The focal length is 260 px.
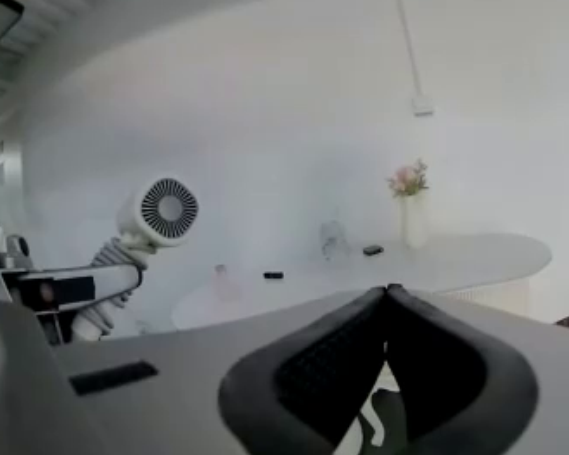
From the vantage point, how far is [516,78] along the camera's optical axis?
726 millimetres

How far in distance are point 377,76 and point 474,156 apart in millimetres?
565

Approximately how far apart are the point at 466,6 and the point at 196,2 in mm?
1428

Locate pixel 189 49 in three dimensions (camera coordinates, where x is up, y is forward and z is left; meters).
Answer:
(0.844, 1.194, 0.551)

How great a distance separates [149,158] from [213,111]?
0.43 meters

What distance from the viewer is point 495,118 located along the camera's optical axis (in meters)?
0.81

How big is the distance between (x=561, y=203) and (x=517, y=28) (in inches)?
36.78

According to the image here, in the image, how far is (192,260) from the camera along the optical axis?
136.7cm

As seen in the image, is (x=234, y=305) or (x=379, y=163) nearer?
(x=234, y=305)

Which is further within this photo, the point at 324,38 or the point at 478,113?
the point at 324,38

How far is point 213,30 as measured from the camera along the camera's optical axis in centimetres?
113.8

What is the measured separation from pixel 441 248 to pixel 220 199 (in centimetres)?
96.2

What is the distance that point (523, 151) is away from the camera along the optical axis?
79.4 centimetres

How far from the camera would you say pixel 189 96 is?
4.030ft

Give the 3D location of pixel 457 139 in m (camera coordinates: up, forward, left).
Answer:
(0.353, 0.888, -0.713)

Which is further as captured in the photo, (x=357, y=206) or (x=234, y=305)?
(x=357, y=206)

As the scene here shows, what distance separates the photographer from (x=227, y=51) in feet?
3.71

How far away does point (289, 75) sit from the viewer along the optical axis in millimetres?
1059

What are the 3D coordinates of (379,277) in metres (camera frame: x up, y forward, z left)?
(-0.155, 0.745, -0.265)

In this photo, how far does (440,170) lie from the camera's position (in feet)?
3.09

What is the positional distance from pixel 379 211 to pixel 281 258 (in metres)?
0.48
